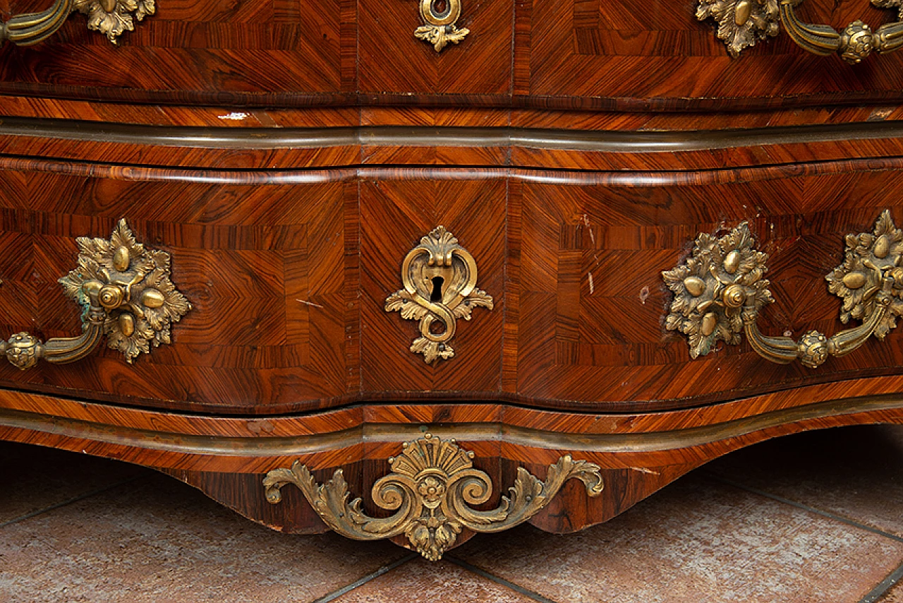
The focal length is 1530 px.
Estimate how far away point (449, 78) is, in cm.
109.5
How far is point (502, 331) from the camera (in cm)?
114.6
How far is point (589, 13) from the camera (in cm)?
107.0
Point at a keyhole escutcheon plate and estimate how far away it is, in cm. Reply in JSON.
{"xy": [438, 293], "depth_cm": 114.1}
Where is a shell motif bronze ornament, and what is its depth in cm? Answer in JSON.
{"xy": [432, 496], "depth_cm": 116.4}
